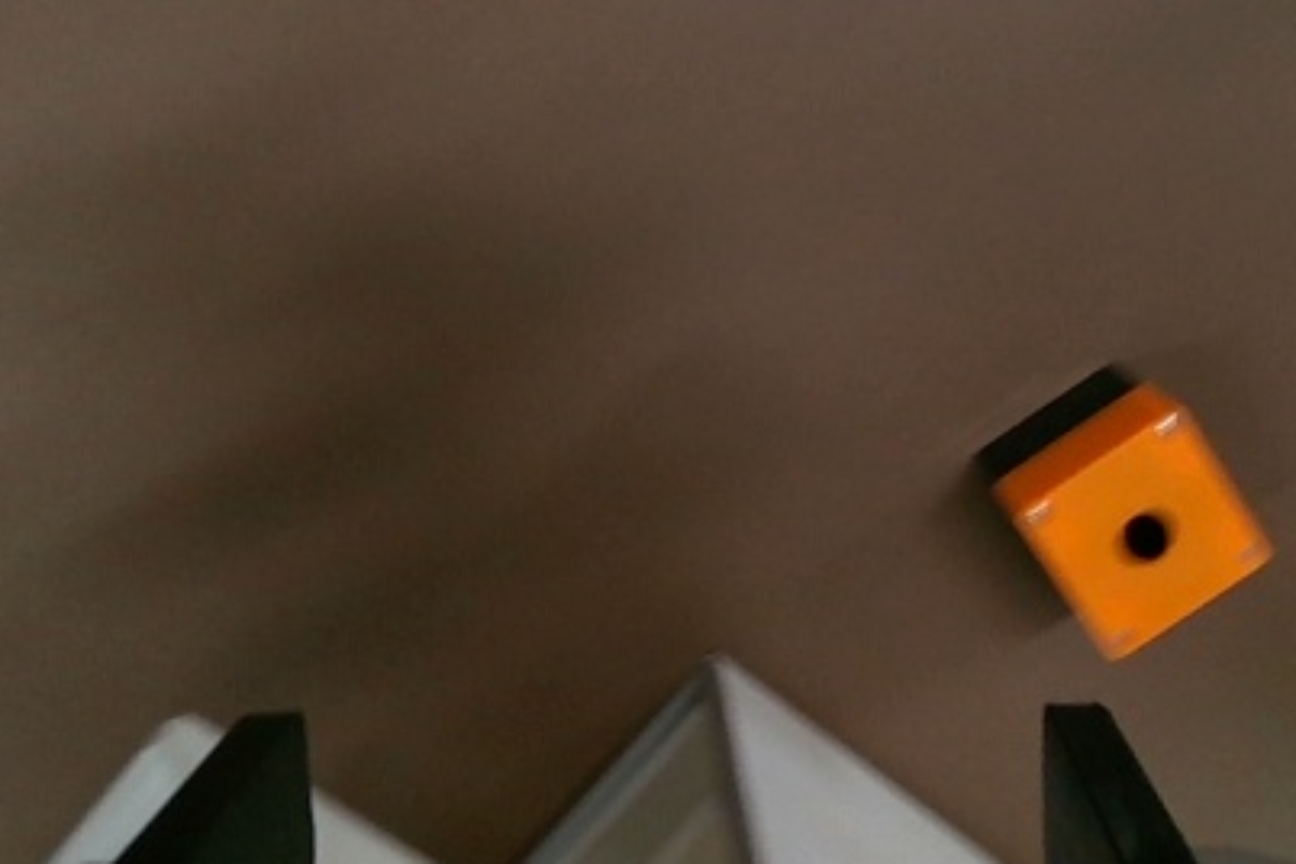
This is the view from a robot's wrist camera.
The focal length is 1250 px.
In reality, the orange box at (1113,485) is 8 centimeters wide.
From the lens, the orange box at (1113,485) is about 47 centimeters away.
